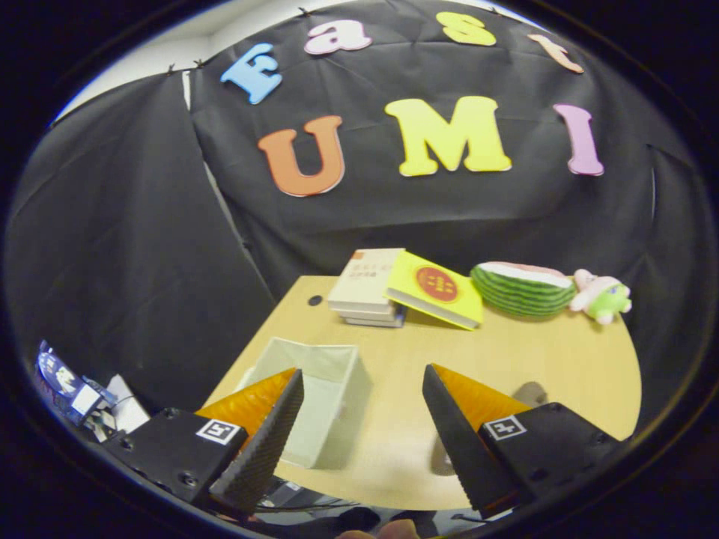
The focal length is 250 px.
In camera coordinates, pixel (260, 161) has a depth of 32.2 inches.
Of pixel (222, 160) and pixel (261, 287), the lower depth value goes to pixel (222, 160).
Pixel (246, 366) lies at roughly 23.1 inches from the camera.
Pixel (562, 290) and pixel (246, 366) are 34.2 inches apart.
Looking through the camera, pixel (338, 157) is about 29.1 inches away.
